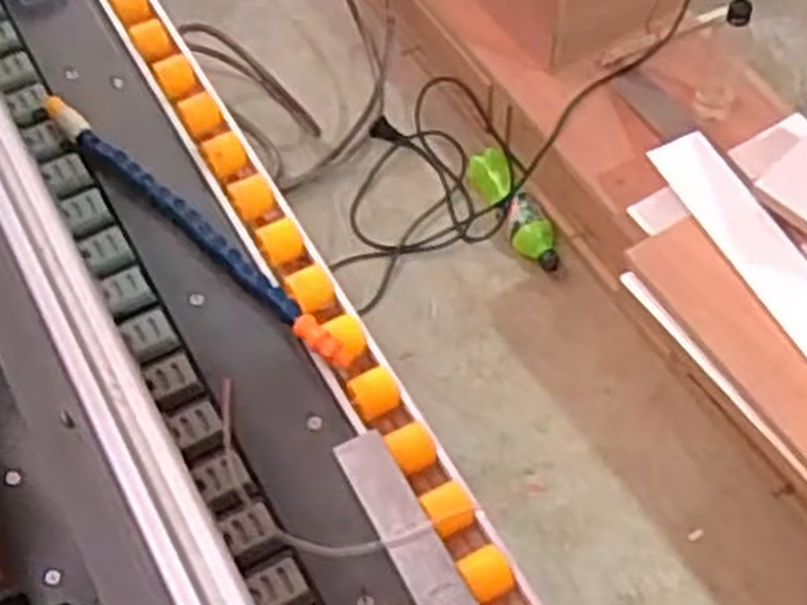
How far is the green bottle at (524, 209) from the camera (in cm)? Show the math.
Edges: (475, 154), (555, 271)
Real span ≈ 22.3 cm
Apparent span = √((555 - 475)² + (271 - 154)²) = 142 px
Focal length ≈ 1020 px
Distance from the camera = focal length × real span / apparent span = 1020 × 22.3 / 142 = 160.2 cm
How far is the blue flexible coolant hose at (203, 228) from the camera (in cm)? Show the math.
Edges: (42, 99), (350, 364)
Real span ≈ 26.8 cm
Apparent span = √((350 - 42)² + (364 - 99)²) = 406 px
Distance from the camera = focal length × real span / apparent span = 1020 × 26.8 / 406 = 67.3 cm
